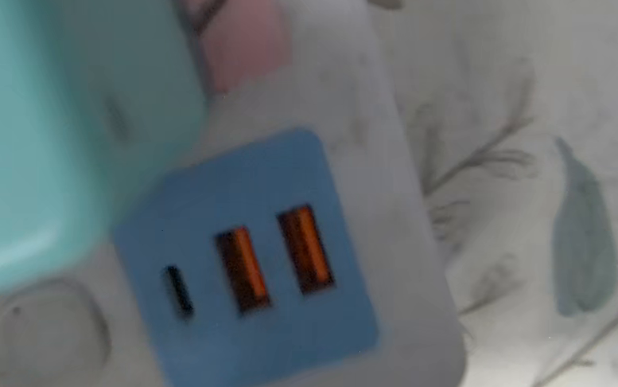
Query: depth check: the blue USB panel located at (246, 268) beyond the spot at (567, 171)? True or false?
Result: false
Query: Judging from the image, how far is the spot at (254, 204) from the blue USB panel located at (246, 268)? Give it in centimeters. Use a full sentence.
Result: distance from the spot at (254, 204) to the blue USB panel located at (246, 268) is roughly 1 centimeter
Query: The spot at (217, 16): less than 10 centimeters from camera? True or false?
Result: true
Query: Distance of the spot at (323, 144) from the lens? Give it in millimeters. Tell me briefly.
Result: The depth of the spot at (323, 144) is 73 millimeters.
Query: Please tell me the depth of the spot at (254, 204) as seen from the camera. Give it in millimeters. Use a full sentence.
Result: The spot at (254, 204) appears at a camera distance of 74 millimeters.
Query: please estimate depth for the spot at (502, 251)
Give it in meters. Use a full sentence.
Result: The range from the camera to the spot at (502, 251) is 0.12 meters.
